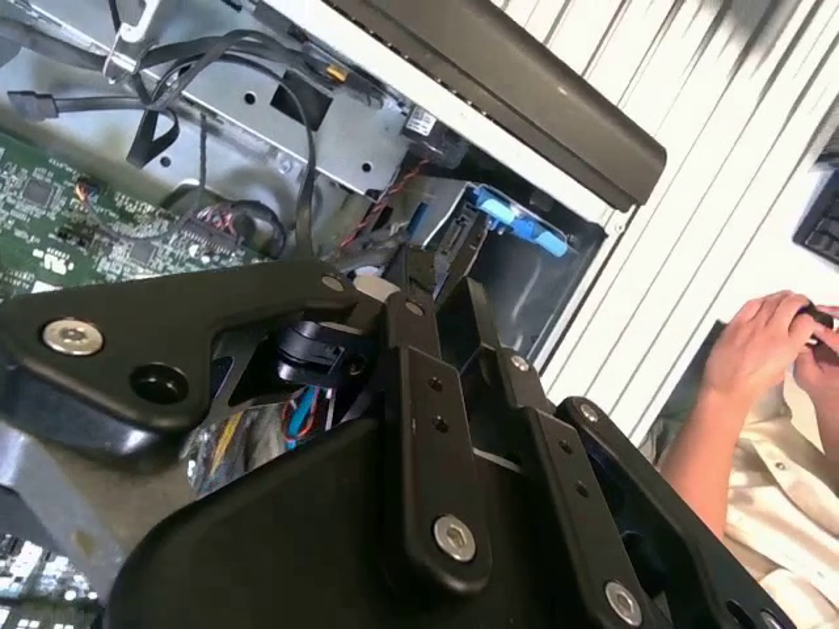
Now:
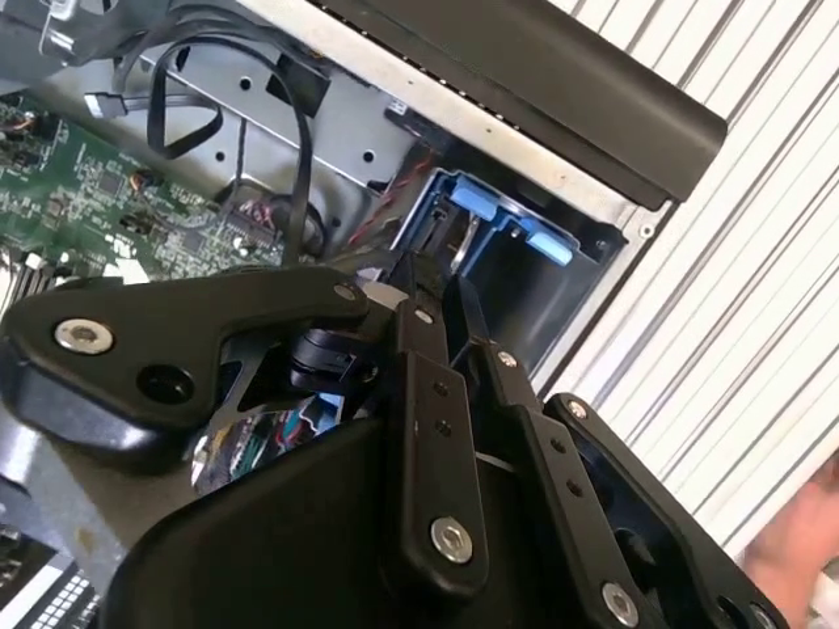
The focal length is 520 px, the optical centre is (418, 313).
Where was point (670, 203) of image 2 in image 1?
[634, 206]
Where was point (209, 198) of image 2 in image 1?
[158, 205]
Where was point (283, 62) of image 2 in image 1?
[287, 78]
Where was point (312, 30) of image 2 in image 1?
[385, 67]
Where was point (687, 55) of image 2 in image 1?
hidden
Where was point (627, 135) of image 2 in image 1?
[609, 157]
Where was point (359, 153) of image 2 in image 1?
[358, 164]
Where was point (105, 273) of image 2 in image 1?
[34, 291]
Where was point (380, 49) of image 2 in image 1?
[439, 85]
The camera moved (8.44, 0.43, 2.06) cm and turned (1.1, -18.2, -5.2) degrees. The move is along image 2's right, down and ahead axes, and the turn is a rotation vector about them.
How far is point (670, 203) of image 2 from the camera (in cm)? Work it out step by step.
Match in image 1: (634, 206)
Lens distortion: small
With the camera's turn undone = (634, 206) rotated by (-1.1, 18.2, 5.2) degrees = (876, 227)
Disparity in x = 876 − 670 = 206 px
Pixels from centre = 876 − 418 = 458 px
Depth = (focal length × move right − pixels from centre × move ahead) / disparity = (520 × 8.44 − 458 × 2.06) / 206 = (4388.8 − 943.48) / 206 = 3445.32 / 206 = 16.7 cm
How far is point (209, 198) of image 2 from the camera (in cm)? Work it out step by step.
Match in image 1: (158, 205)
Lens distortion: small
With the camera's turn undone = (158, 205) rotated by (-1.1, 18.2, 5.2) degrees = (351, 211)
Disparity in x = 351 − 209 = 142 px
Pixels from centre = 351 − 418 = -67 px
Depth = (focal length × move right − pixels from centre × move ahead) / disparity = (520 × 8.44 − (-67) × 2.06) / 142 = (4388.8 − (-138.02)) / 142 = 4526.82 / 142 = 31.9 cm
